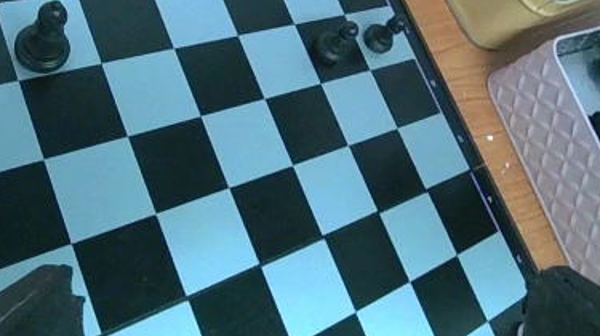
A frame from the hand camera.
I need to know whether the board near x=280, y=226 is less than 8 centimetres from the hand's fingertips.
no
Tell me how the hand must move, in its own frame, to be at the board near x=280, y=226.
0.9 centimetres to the left, 8.8 centimetres down, 13.3 centimetres forward
